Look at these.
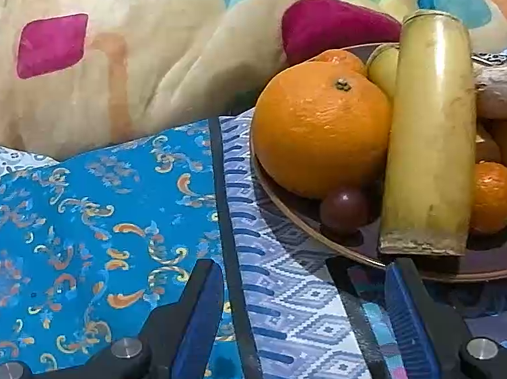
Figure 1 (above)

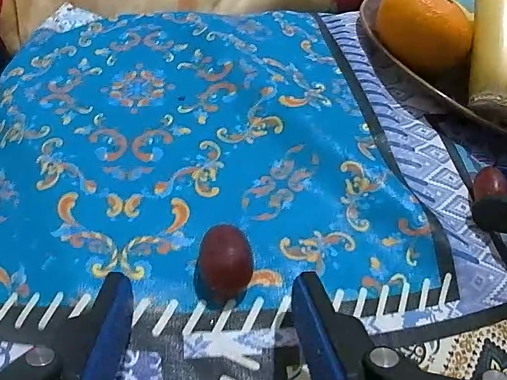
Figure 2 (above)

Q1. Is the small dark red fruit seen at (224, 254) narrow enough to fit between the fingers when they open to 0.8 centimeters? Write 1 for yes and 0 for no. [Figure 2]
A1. 0

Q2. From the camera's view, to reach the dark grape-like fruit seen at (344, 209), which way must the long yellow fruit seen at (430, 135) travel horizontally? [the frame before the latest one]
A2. left

